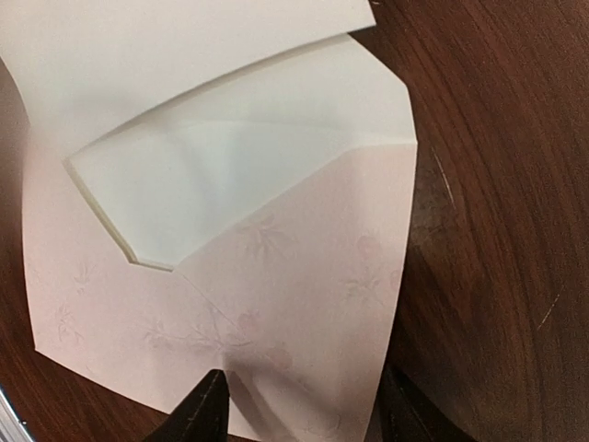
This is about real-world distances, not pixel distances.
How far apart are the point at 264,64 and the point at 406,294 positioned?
3.30 inches

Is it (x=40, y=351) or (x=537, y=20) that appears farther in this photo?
(x=40, y=351)

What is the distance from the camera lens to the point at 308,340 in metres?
0.09

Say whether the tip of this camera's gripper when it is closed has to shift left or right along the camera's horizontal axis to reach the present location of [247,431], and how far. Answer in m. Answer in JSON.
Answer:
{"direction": "left", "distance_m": 0.021}

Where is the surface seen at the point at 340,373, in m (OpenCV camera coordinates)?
(0.014, 0.051, 0.094)

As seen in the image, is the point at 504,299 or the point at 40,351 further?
the point at 40,351

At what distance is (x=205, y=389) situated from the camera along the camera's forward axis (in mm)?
77

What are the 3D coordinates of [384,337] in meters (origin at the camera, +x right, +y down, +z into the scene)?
(0.027, 0.038, 0.092)

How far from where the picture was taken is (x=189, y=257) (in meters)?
0.10

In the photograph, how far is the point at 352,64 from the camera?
8.8cm

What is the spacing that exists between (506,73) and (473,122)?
25 millimetres

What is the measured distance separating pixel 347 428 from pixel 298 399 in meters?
0.02

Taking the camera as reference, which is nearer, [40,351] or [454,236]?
[454,236]

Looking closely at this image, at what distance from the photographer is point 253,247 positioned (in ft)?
0.31

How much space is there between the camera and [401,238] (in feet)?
0.29

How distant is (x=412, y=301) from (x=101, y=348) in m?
0.12

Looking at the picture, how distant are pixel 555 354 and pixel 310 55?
143 mm

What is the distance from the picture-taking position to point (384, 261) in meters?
0.09

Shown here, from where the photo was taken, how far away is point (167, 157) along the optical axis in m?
0.10

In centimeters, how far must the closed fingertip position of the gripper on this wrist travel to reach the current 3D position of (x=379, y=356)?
2.6

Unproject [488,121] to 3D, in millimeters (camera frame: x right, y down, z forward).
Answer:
(60, -31, 84)

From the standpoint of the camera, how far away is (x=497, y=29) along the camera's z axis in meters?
0.08

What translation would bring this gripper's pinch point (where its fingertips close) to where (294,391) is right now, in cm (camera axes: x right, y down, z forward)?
(-0.3, 0.4, 0.2)

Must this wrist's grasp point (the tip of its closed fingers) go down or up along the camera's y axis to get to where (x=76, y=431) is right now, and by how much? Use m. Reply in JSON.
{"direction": "down", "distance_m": 0.063}

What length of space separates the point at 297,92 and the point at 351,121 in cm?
1.8
